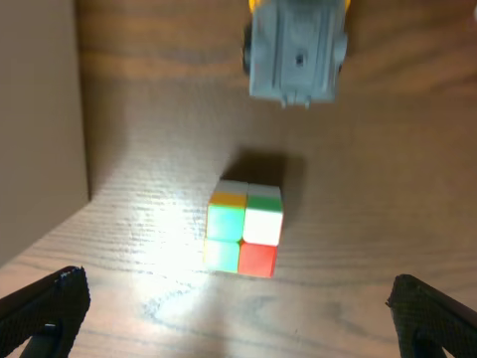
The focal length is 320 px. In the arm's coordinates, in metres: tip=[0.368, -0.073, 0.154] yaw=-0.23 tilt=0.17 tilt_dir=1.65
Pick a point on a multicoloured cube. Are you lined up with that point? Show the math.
Multicoloured cube: pixel (244, 215)
Where the gripper would land: (249, 167)
Gap right in the image: about -0.002 m
Gap up in the image: about -0.020 m
Image right, in the arm's axes = (cos(yaw), sin(yaw)) = (cos(-0.23), sin(-0.23)) = (0.974, -0.228)
Image up, in the arm's axes = (-sin(yaw), cos(yaw)) = (0.228, 0.974)
Move = gap right * image right + gap up * image up = -0.002 * (0.974, -0.228) + (-0.020) * (0.228, 0.974) = (-0.007, -0.019) m
Target = tip + move = (0.368, -0.073) + (-0.007, -0.019) = (0.361, -0.092) m
Length of the move = sqrt((-0.007)^2 + (-0.019)^2) = 0.02025 m
Lined up (within 0.02 m)? 0.02025 >= 0.02, so no
